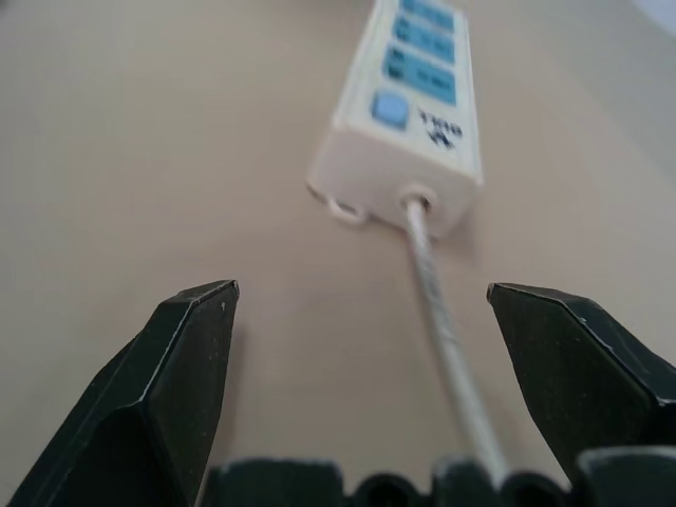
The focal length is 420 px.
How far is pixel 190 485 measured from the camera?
6.8 centimetres

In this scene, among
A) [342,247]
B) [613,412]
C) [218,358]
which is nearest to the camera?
[613,412]

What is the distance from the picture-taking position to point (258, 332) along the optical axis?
0.402ft

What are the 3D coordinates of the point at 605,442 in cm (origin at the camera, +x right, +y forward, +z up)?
(4.3, 6.5, -3.0)

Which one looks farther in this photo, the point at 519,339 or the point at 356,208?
the point at 356,208

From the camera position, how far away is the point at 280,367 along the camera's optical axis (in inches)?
4.67

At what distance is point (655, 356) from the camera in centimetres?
6.4

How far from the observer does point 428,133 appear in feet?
0.50

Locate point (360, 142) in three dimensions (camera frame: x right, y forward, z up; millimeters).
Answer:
(10, 143, 38)

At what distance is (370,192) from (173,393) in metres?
0.11

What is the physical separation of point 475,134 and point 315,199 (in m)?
0.07

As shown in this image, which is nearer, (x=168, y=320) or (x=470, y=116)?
(x=168, y=320)

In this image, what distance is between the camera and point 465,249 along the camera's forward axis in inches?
7.03

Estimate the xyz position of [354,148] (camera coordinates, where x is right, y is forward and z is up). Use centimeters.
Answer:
(0.8, 14.5, 3.6)

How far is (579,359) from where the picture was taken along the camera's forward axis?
70 millimetres

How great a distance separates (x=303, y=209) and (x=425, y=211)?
4.6 cm

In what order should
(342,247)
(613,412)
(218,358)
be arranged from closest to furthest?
(613,412), (218,358), (342,247)

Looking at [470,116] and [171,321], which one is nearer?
[171,321]

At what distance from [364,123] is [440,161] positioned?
0.096ft

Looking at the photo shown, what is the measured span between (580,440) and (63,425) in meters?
0.08

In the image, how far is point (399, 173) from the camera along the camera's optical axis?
150 mm

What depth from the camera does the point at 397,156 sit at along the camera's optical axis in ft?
0.47
